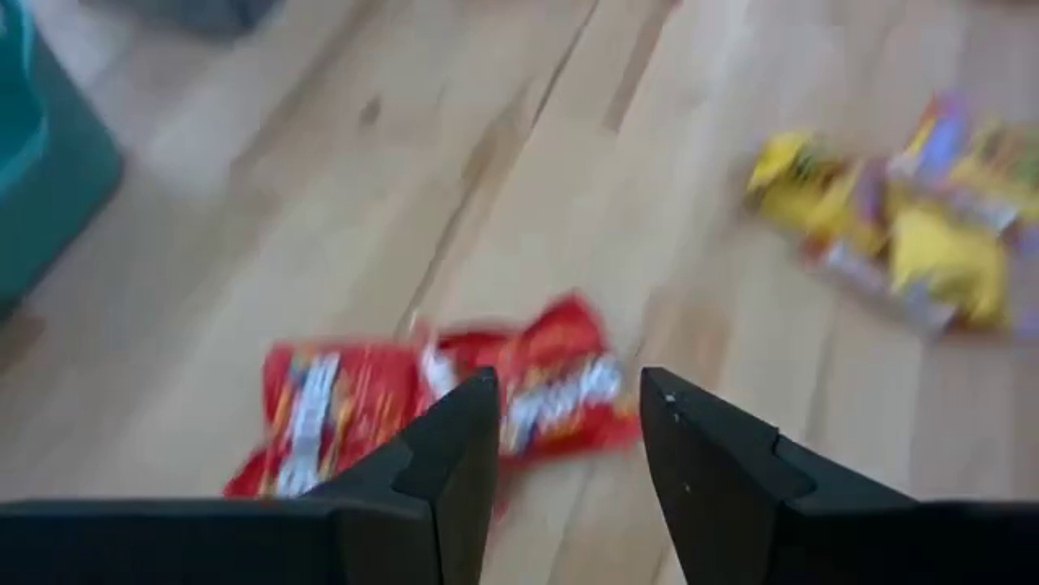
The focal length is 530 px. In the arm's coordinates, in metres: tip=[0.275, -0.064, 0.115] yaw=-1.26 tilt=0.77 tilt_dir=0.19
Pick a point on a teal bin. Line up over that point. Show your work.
Teal bin: pixel (59, 153)
Where the gripper would land: (522, 454)
Error right in the picture ≈ -0.194 m
Error up in the picture ≈ 0.115 m
Picture right, in the arm's axes = (cos(yaw), sin(yaw)) = (cos(-1.26), sin(-1.26)) = (0.306, -0.952)
Picture up, in the arm's axes = (-sin(yaw), cos(yaw)) = (0.952, 0.306)
Move = error right × picture right + error up × picture up = -0.194 × (0.306, -0.952) + 0.115 × (0.952, 0.306) = (0.050, 0.220) m
New position = tip + move = (0.275, -0.064) + (0.050, 0.220) = (0.325, 0.156) m
Distance to move = √(0.050² + 0.220²) = 0.226 m
Lined up to begin with (within 0.02 m)? 0.226 ≥ 0.02, so no
